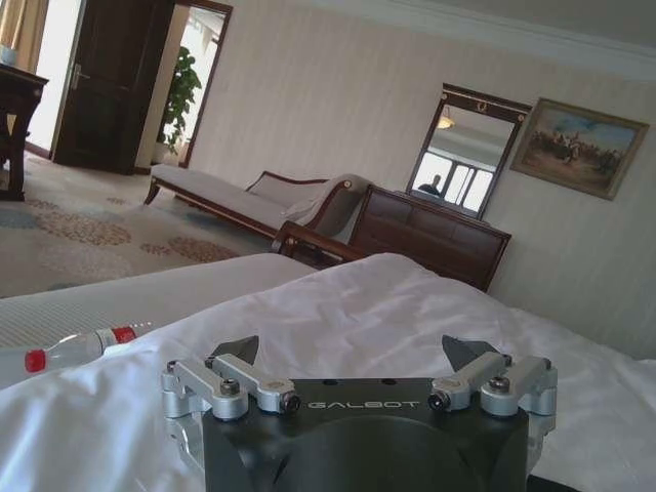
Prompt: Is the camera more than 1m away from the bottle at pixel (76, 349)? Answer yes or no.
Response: no

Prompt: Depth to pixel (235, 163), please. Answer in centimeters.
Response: 417.2cm

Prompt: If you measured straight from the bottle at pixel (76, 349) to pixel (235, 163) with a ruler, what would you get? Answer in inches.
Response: 148.4in

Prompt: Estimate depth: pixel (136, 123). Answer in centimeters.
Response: 452.0cm

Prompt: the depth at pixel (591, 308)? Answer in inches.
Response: 127.2in

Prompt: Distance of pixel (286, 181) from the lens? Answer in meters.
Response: 3.881m

